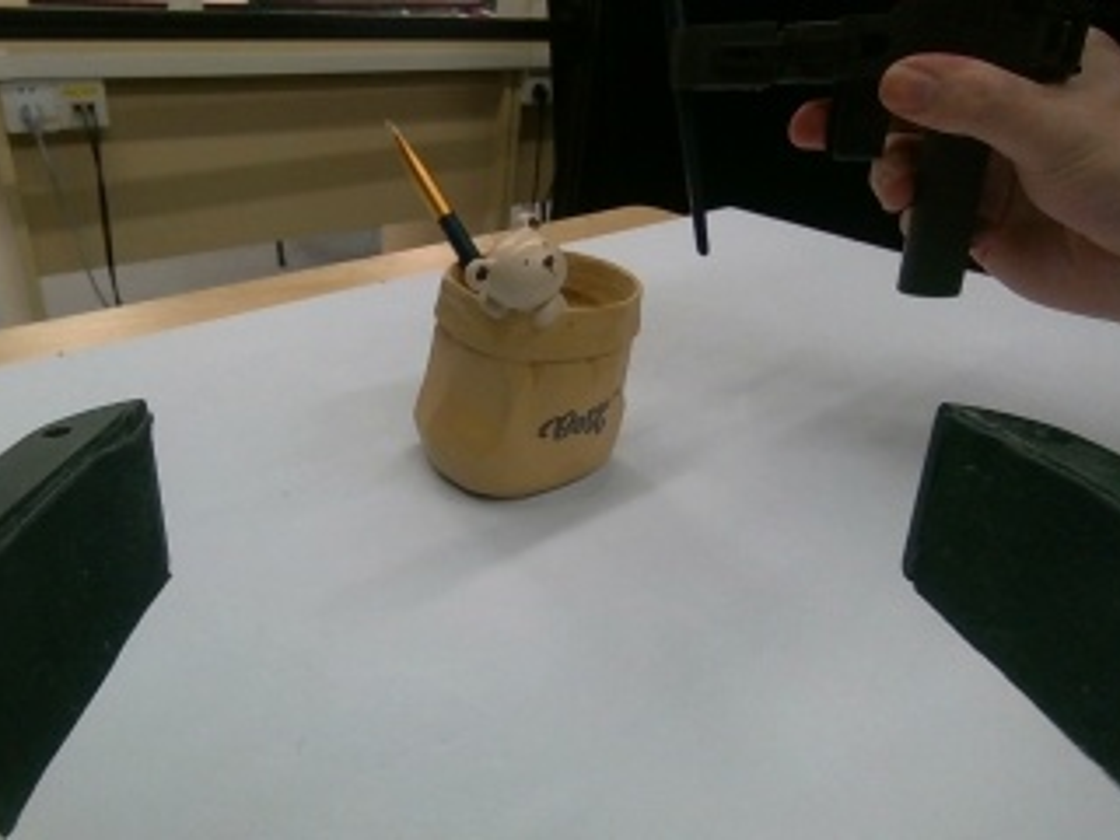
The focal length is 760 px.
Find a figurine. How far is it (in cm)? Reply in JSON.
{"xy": [512, 278], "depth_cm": 24.6}
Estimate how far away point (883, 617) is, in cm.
24.9
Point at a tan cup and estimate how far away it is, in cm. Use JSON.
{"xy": [519, 411], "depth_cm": 27.4}
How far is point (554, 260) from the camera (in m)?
0.247
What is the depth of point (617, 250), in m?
0.586
